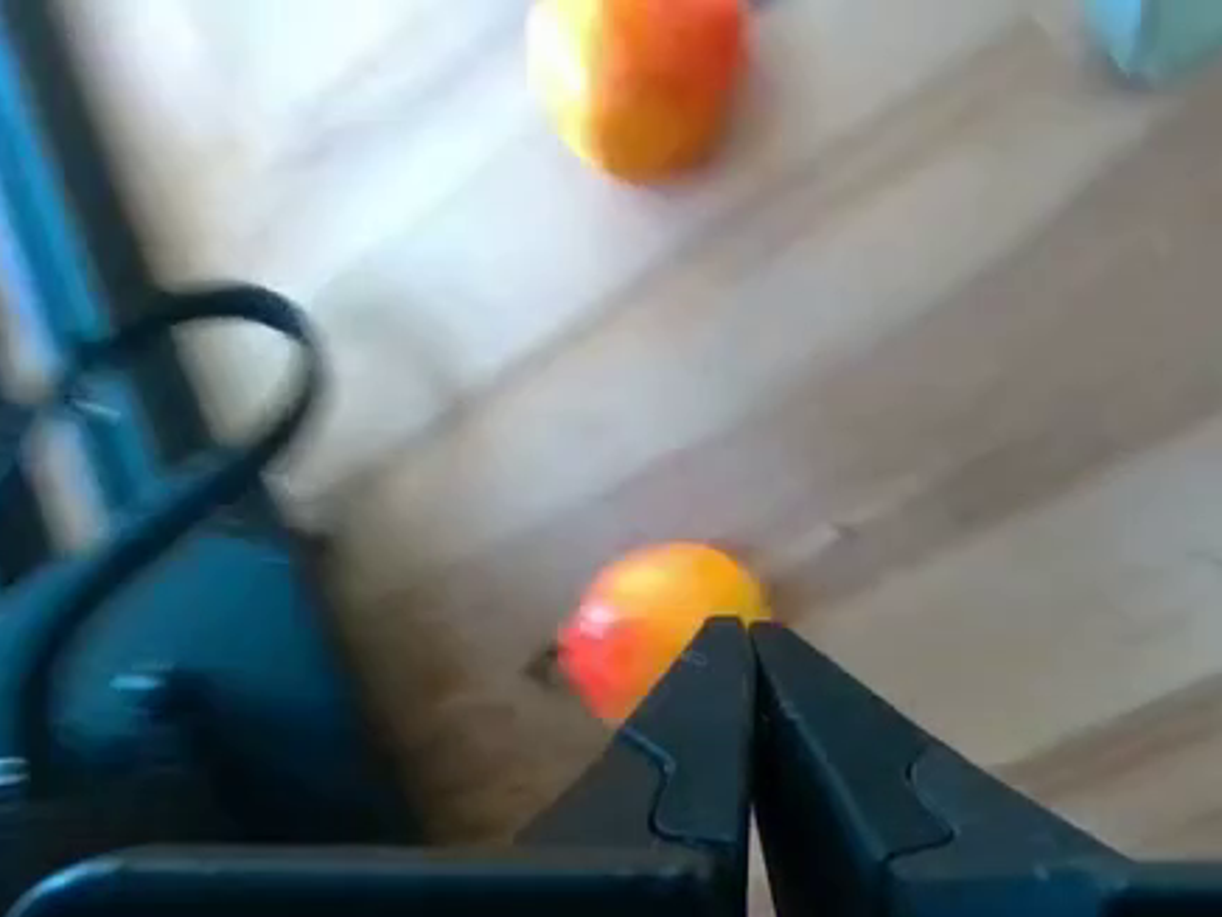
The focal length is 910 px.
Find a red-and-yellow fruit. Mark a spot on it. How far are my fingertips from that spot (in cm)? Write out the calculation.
Where the fingertips would meet: pixel (737, 669), depth ≈ 11.0 cm
Red-and-yellow fruit: pixel (648, 609), depth ≈ 14.0 cm
Forward = object depth - fingertip depth = 14.0 - 11.0 = 3.0 cm
Right of the fingertips ≈ -1.1 cm
Down from the fingertips ≈ -0.4 cm
Distance = √(forward² + right² + down²) = √(3.0² + (-1.1)² + (-0.4)²) = 3.2 cm
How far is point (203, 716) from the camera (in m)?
0.162
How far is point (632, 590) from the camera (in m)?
0.142
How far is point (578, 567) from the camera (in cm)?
16.3
